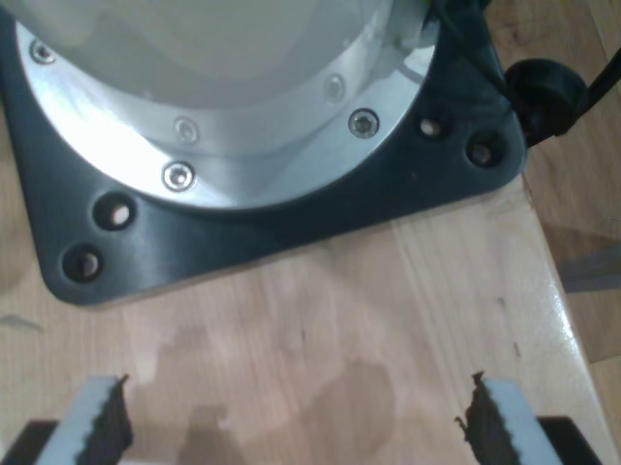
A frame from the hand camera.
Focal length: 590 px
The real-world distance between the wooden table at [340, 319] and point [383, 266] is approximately 2.0cm.
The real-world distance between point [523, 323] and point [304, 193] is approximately 7.5cm.
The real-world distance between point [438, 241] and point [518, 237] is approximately 2.4cm.
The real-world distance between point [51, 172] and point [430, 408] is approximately 13.0cm.
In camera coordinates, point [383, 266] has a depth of 17.6cm.
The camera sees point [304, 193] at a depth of 16.4cm.
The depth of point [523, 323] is 17.5cm.
